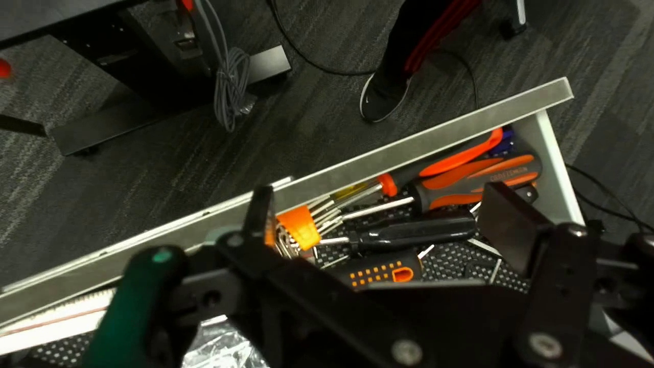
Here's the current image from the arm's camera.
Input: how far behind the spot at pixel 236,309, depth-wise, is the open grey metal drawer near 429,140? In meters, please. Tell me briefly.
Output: It's 0.16 metres deeper.
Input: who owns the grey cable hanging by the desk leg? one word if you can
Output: Unknown
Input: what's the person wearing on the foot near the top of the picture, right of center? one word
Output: Shoe
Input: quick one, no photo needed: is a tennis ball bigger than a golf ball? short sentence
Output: Yes, a tennis ball is bigger than a golf ball.
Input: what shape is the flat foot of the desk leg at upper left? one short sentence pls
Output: It's a long, straight bar.
